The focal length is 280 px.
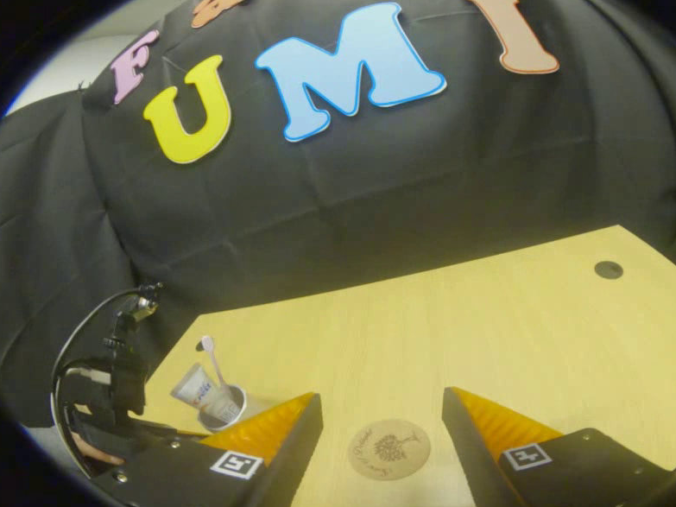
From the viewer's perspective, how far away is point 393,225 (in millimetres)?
574

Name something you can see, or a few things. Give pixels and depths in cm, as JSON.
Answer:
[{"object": "round coaster", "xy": [388, 449], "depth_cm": 20.9}]

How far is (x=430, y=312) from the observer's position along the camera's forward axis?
0.40 metres

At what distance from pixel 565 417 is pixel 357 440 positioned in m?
0.21

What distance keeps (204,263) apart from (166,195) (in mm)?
267

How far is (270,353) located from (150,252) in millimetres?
704

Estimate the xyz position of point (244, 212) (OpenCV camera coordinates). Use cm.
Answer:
(-23.8, -12.2, 69.8)

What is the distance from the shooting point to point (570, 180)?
1.346 feet

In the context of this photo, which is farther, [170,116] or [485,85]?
[170,116]

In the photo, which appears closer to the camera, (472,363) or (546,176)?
(472,363)

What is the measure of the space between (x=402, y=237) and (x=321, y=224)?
0.18 m

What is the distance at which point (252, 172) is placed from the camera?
0.64 metres

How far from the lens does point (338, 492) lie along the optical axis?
171 millimetres

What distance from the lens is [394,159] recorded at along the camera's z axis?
509mm

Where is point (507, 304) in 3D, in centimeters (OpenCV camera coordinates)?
(23.9, 7.6, 34.7)

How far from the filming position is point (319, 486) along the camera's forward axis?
183mm

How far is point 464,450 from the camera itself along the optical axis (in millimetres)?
82

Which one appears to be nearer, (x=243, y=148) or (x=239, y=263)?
(x=243, y=148)
